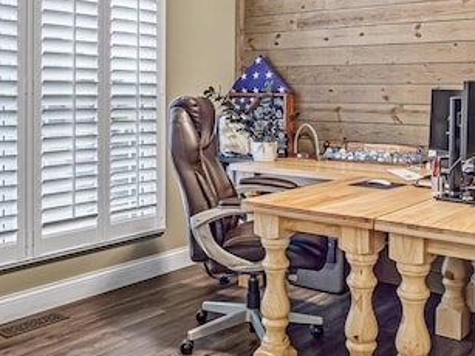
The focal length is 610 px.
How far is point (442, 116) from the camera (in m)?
3.527
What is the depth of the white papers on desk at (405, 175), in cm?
335.9
